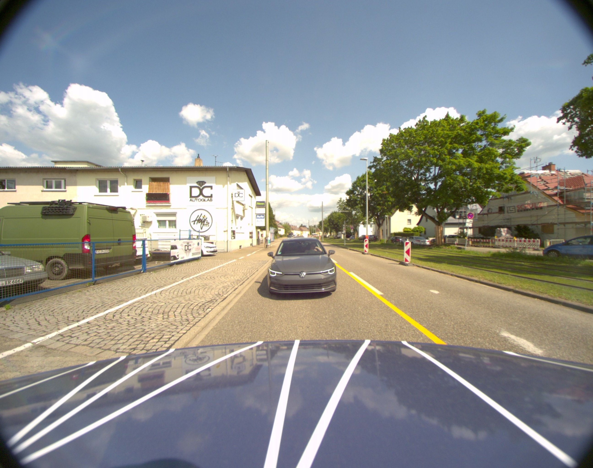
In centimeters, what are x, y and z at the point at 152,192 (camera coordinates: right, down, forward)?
(-1233, -369, 1766)

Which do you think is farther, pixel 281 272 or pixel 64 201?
pixel 64 201

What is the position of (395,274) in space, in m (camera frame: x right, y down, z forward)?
(4.00, 1.55, 8.48)

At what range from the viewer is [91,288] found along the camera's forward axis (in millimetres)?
6190

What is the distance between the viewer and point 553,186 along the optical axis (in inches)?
1011

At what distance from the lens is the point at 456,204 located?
75.4 ft

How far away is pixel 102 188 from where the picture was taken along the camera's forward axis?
18.4m

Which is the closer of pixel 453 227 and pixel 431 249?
pixel 431 249

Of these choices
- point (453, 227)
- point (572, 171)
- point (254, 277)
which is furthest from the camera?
point (453, 227)

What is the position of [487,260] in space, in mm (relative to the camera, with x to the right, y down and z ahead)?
(12270, 1536, 13448)

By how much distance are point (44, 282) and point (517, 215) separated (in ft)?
134

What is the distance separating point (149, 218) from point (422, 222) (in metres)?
52.3

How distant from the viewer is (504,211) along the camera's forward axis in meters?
29.6

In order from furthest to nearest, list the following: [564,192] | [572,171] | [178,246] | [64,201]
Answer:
[572,171]
[564,192]
[64,201]
[178,246]

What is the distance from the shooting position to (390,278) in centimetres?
770

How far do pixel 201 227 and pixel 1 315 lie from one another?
46.4 feet

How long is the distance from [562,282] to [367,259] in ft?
25.8

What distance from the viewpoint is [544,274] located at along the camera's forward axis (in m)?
8.61

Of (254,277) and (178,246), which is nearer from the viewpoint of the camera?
(254,277)

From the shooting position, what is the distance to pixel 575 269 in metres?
9.63

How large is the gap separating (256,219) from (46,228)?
21979 mm

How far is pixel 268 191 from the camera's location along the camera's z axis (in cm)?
2357

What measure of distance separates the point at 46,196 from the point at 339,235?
71268 millimetres
